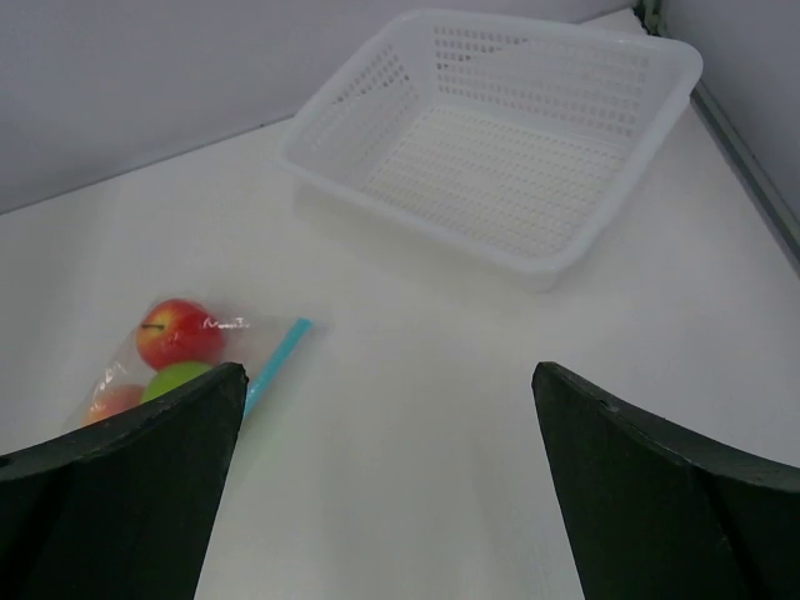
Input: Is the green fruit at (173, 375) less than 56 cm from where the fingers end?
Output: Yes
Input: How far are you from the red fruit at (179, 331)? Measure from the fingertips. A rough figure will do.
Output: My estimate: 40 cm.
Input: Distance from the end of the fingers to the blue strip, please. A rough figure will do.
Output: Around 34 cm to the blue strip.
